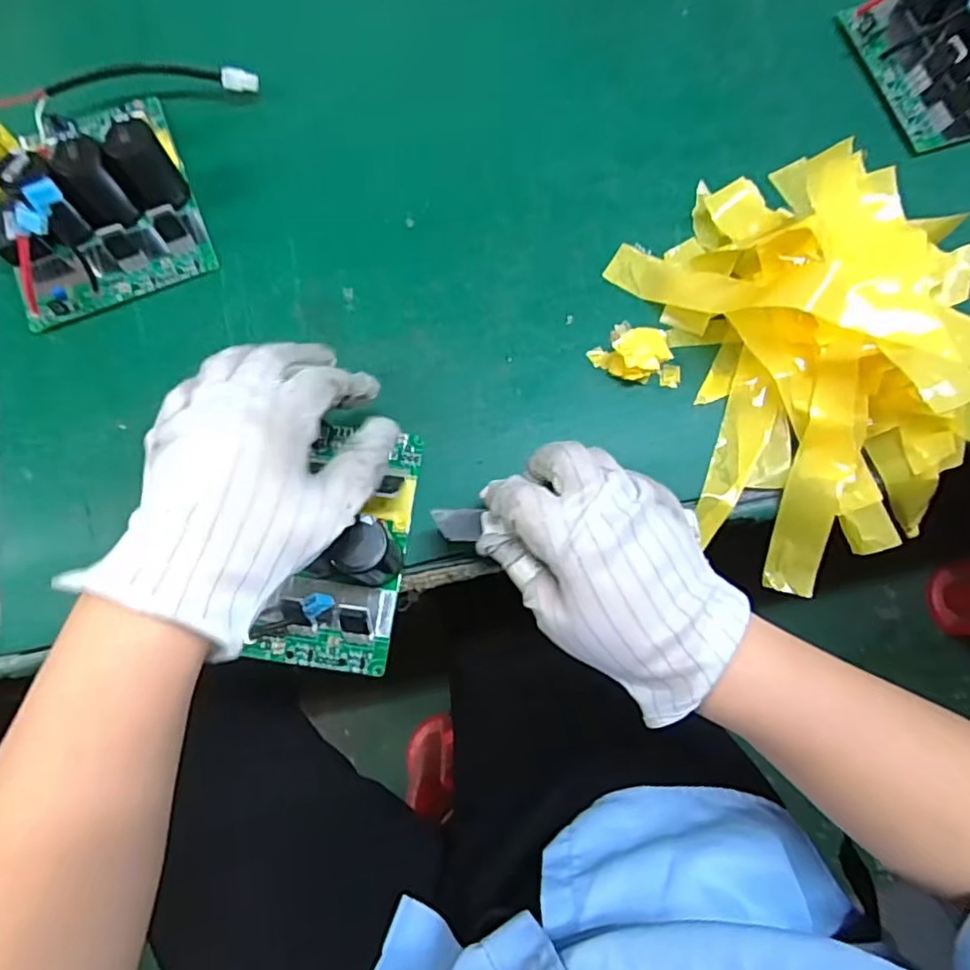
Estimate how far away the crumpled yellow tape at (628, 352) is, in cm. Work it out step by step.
Opposite edges: (585, 354), (680, 368)
Real size ≈ 5.7 cm
Size in pixels = √((680 - 585)² + (368 - 354)²) = 96 px
Focal length ≈ 610 px
Depth = focal length · real size / size in pixels = 610 · 5.7 / 96 = 36.2 cm
